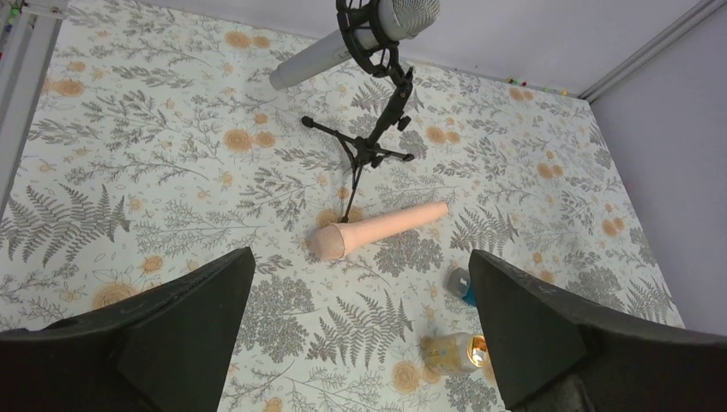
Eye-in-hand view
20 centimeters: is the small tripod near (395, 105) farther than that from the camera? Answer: Yes
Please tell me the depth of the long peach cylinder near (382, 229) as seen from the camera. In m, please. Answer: 0.535 meters
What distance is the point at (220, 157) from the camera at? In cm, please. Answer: 52.4 centimeters
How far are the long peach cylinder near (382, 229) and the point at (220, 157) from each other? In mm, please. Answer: 253 millimeters
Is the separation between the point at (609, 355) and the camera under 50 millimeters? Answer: No
